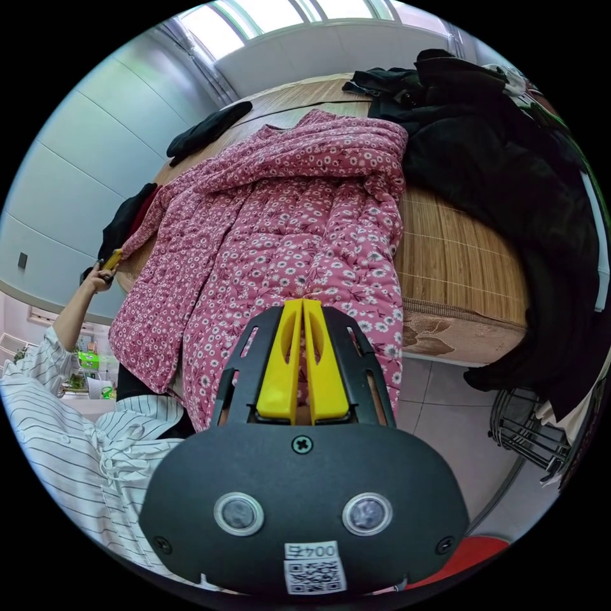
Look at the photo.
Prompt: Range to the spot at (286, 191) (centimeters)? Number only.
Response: 28.2

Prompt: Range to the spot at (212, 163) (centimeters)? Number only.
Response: 33.3

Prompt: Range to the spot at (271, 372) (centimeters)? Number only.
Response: 7.4

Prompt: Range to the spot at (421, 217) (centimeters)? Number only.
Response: 23.2

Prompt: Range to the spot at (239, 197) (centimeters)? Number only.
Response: 32.2

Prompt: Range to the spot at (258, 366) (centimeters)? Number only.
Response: 7.6

